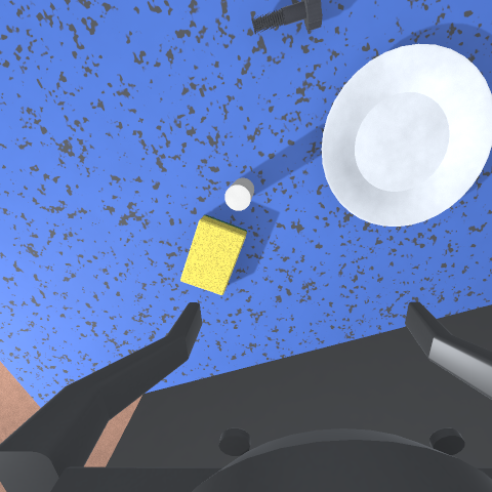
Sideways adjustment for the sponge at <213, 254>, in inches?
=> Probably 4.0 inches left.
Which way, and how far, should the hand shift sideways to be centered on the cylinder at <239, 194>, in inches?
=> Around 2.2 inches left.
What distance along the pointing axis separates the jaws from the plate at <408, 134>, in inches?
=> That'd be 12.0 inches.
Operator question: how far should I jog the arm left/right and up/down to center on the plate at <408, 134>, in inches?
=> Move the gripper 6.3 inches right and 2.4 inches up.
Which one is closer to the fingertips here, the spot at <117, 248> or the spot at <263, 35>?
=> the spot at <263, 35>
